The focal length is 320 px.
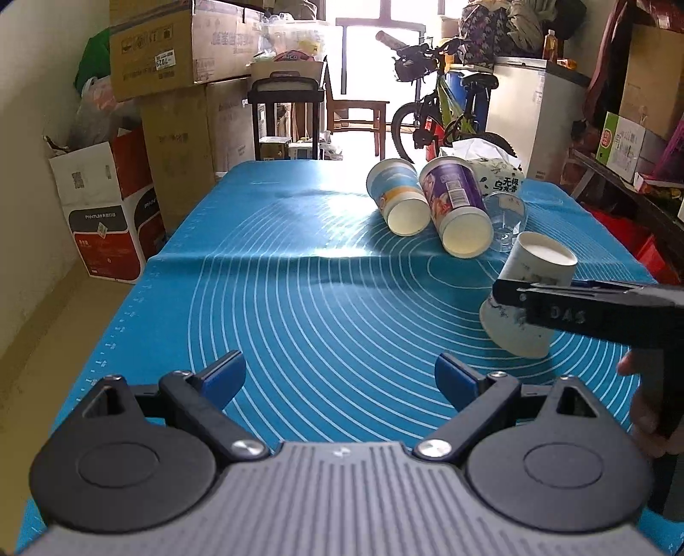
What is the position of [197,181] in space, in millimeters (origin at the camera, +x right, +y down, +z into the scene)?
(-395, -262, 773)

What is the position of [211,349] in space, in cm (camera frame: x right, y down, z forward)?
(-9.6, 5.2, 21.5)

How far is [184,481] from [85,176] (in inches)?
41.24

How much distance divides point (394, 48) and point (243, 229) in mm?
1250

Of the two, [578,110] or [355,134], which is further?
[355,134]

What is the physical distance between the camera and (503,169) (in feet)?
1.41

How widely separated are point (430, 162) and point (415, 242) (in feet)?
0.37

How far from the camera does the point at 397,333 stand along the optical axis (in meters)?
0.23

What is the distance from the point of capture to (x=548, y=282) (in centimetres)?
17.6

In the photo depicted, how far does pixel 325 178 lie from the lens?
48.0 centimetres

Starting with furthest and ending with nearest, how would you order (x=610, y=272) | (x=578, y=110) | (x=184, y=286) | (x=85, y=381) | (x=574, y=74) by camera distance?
(x=578, y=110)
(x=574, y=74)
(x=610, y=272)
(x=184, y=286)
(x=85, y=381)

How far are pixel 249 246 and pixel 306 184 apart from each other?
18.1 centimetres

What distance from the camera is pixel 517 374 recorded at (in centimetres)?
19.9

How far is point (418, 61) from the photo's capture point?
1152 millimetres

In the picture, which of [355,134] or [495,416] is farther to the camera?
[355,134]

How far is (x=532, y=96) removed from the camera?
1.09 metres

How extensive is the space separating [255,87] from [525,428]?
2.803 feet

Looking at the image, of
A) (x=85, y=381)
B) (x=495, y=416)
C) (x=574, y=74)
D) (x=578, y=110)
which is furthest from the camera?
(x=578, y=110)

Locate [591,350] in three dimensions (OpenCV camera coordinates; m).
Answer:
(0.217, 0.063, 0.211)

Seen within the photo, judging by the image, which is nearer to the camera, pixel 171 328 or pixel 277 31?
pixel 171 328

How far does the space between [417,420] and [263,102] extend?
793 mm

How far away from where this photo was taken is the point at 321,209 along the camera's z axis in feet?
1.29

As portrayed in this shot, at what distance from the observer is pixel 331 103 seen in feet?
5.46
